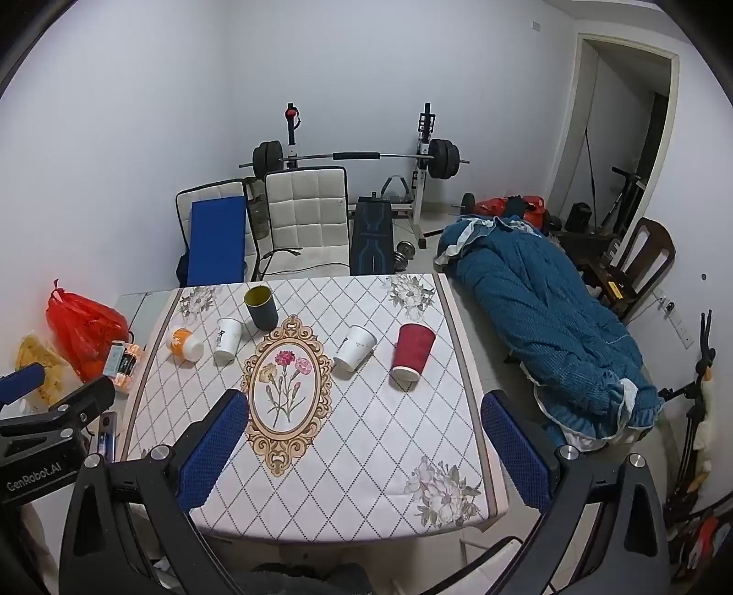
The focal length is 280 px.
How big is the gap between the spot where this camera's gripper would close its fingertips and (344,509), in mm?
460

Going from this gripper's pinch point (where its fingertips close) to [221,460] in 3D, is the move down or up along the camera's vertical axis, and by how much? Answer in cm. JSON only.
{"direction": "down", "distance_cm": 2.1}

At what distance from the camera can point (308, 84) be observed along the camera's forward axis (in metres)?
1.620

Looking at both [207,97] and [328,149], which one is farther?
[328,149]

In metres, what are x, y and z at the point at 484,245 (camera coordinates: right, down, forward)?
(0.770, -0.417, 1.663)

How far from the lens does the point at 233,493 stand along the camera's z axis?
434mm

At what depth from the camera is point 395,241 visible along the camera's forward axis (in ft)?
7.321

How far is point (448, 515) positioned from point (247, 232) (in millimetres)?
1409

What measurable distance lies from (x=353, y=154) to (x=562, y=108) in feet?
7.088

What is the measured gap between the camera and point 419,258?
2.114 m

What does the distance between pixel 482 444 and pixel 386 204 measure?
6.942ft

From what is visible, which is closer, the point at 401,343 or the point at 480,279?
the point at 401,343

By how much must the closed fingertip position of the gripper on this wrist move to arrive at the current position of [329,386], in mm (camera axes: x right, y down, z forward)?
(-83, 136, 489)

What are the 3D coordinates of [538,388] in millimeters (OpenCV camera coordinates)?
(801, 364, 1089)

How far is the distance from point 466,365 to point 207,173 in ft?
6.012

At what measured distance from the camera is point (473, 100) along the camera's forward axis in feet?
5.779

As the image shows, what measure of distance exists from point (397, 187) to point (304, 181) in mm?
1387

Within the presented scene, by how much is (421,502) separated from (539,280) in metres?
1.390

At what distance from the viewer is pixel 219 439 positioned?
3.42 inches

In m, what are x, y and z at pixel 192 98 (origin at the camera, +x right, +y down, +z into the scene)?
(-1.001, -1.222, 1.040)

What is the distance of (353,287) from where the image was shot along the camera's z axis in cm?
82.9

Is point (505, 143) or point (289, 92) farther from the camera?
point (505, 143)

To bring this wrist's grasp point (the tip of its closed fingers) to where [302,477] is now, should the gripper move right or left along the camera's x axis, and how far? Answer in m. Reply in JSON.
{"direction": "left", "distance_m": 0.125}

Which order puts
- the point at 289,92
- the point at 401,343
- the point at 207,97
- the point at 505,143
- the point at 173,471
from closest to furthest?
the point at 173,471
the point at 401,343
the point at 207,97
the point at 289,92
the point at 505,143

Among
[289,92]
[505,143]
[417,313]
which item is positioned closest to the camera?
[417,313]

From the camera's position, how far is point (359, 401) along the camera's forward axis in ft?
1.947

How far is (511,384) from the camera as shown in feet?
4.446
